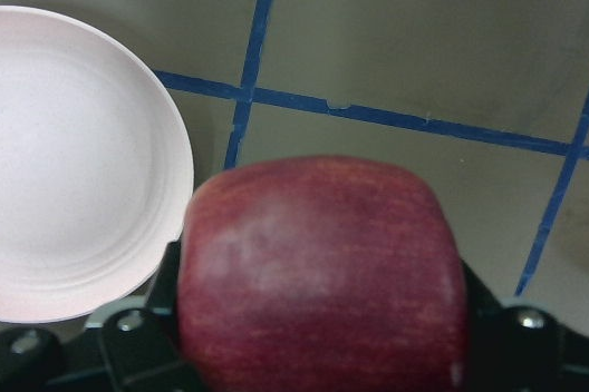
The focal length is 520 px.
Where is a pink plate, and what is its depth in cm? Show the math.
Location: (50, 158)
Opposite edges: (49, 12), (49, 321)
Span in pixels = 321 − 12 = 309 px
Real span ≈ 19.7 cm
Distance from the camera = focal length × real span ÷ span in pixels = 520 × 19.7 ÷ 309 = 33.2 cm
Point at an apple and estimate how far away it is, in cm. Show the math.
Location: (322, 286)
Opposite edges: (179, 282), (463, 282)
Span in pixels = 463 − 179 = 284 px
Real span ≈ 6.7 cm
Distance from the camera = focal length × real span ÷ span in pixels = 520 × 6.7 ÷ 284 = 12.3 cm
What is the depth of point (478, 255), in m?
0.396
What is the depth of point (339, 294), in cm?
11.4
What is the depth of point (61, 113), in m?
0.325
